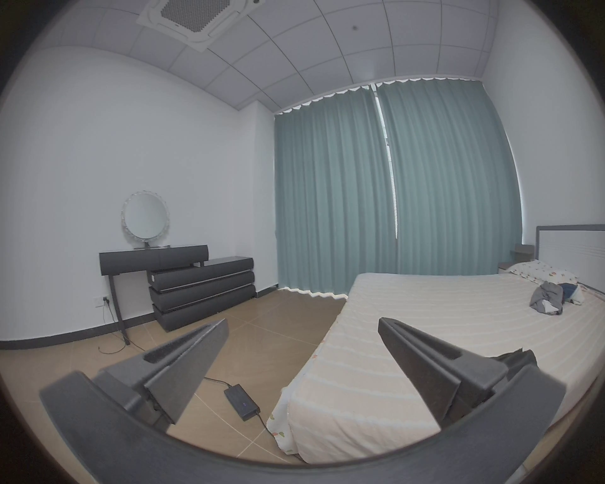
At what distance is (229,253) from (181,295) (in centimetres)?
100.7

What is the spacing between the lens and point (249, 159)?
2.081 m

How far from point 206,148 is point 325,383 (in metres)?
2.511

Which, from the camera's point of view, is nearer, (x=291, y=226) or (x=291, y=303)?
(x=291, y=303)

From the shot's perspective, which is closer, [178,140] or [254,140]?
[178,140]

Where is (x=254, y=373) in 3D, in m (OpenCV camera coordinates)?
(-0.284, 0.796, 0.808)

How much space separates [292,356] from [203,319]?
1036 millimetres

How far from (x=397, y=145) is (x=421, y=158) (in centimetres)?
32.7

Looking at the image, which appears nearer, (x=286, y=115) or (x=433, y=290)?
(x=433, y=290)

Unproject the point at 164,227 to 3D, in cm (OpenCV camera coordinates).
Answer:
(-142.0, -14.9, 139.5)

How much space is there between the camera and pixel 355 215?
1.927m

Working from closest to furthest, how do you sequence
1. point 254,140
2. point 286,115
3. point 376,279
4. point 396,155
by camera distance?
1. point 376,279
2. point 396,155
3. point 254,140
4. point 286,115

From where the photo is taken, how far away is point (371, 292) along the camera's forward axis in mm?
1024

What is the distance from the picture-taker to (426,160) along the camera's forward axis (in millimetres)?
1456

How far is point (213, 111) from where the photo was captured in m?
1.761

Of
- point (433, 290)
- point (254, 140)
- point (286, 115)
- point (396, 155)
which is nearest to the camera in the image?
point (433, 290)

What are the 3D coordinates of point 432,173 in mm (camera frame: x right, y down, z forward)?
(1476, -773, 1442)

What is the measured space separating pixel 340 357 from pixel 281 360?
710 millimetres

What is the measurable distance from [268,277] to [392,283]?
5.541 feet

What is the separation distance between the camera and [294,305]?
1.891 metres

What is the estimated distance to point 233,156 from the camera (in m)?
2.187

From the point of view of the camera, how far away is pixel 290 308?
1.802 metres

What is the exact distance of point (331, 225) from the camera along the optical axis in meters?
2.094
